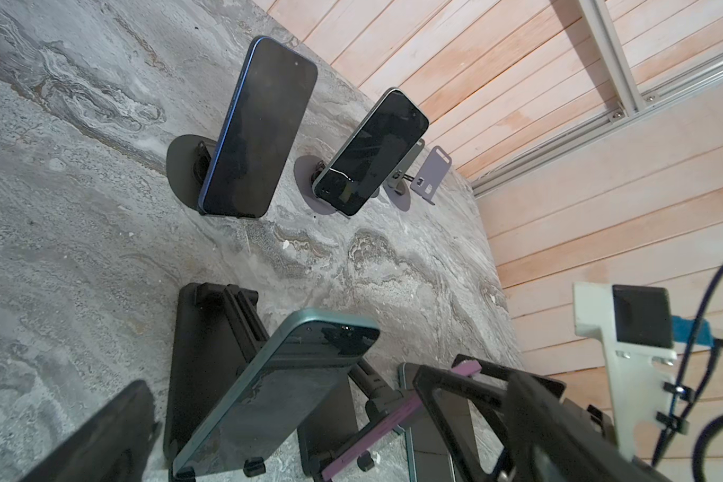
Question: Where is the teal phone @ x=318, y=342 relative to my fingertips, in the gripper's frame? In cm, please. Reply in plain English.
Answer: The fingertips will meet the teal phone @ x=318, y=342 after a gripper-frame move of 0.6 cm left, 6.9 cm down and 7.5 cm forward.

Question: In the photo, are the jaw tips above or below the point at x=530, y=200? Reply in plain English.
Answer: The jaw tips appear below the point at x=530, y=200 in the photo.

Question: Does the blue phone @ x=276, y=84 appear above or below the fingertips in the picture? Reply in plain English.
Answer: The blue phone @ x=276, y=84 appears above the fingertips in the picture.

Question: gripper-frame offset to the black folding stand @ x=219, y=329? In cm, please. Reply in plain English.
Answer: You'd move 9.0 cm left, 13.9 cm down and 15.0 cm forward.

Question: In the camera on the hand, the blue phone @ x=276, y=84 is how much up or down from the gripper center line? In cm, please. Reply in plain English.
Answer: 2.9 cm up in the wrist view.

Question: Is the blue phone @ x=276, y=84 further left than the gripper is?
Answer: Yes

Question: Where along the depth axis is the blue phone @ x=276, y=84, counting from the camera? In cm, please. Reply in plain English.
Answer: That's 28.9 cm.

